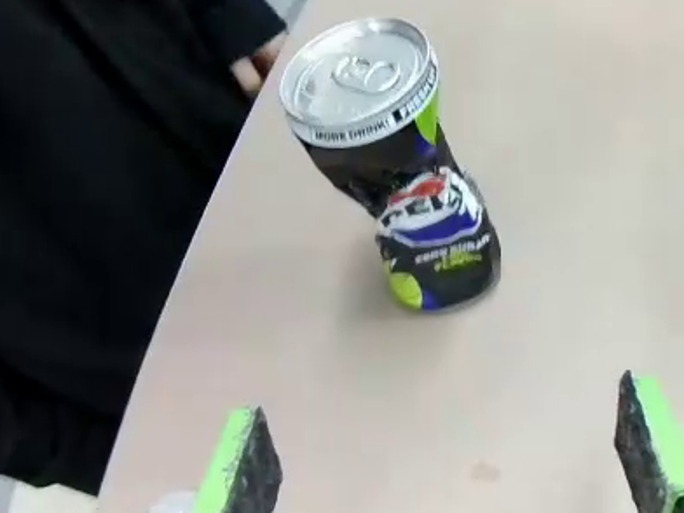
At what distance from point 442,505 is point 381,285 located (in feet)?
0.372

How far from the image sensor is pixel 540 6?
38.8 cm

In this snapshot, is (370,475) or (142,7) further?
(142,7)

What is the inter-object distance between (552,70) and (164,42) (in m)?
0.253

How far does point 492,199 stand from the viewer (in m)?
0.318

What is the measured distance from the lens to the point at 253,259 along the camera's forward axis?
34.8 centimetres

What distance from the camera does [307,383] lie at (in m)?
0.297

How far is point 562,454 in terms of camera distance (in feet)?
0.788

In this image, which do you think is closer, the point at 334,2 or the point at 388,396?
the point at 388,396

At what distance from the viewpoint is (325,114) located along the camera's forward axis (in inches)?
7.98

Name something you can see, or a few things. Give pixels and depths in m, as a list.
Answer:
- black can (391,187): 0.223 m

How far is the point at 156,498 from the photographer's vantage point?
0.942 ft

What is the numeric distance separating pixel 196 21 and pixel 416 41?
0.950 ft

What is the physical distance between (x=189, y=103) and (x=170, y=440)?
0.228 m

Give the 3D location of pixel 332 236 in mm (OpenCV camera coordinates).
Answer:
(-5, -11, 339)

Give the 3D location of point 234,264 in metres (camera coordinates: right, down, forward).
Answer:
(-0.060, 0.005, 0.351)

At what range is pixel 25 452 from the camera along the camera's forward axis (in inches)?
14.78

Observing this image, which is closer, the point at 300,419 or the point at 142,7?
the point at 300,419
